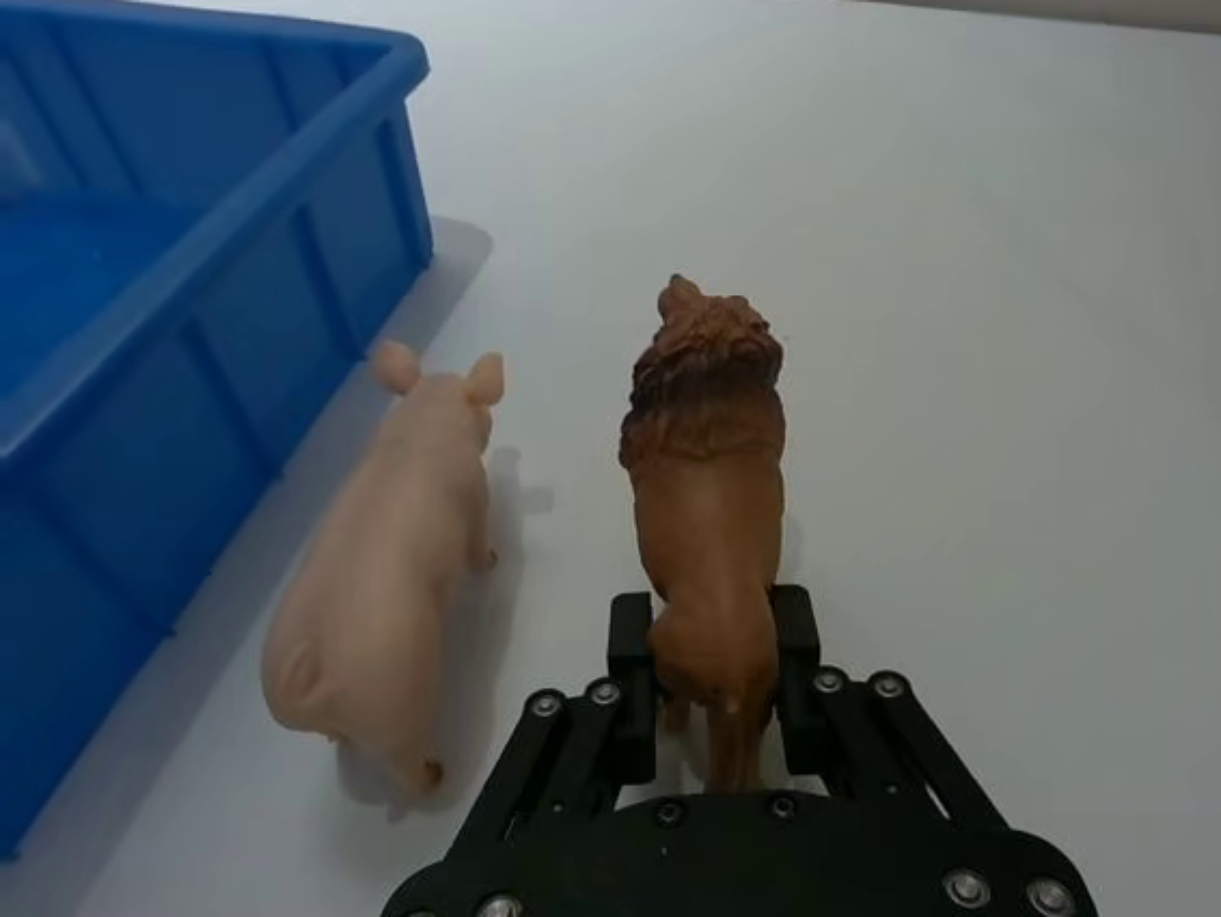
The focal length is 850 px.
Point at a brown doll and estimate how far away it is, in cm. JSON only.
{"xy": [702, 443], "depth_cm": 16.1}
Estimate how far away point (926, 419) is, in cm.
24.9
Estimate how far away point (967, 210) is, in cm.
32.5
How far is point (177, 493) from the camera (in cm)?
18.9
